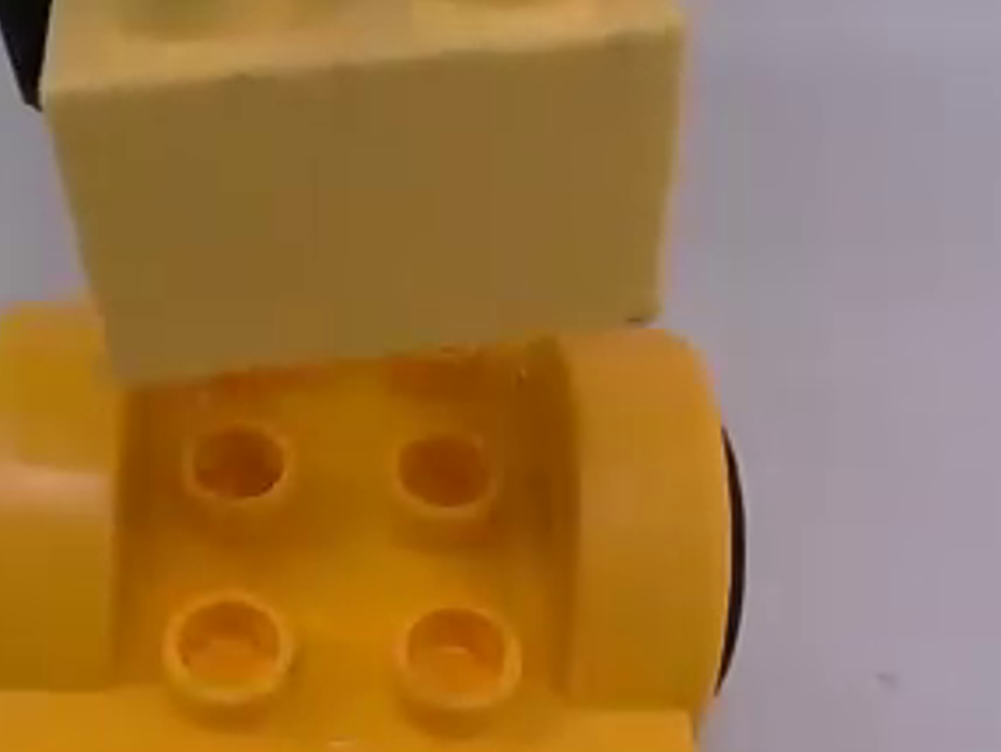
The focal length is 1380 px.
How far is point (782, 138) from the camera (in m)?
0.17
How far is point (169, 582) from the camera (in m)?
0.10
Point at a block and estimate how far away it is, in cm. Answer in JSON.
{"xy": [365, 68], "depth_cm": 7.0}
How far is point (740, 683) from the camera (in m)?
0.12
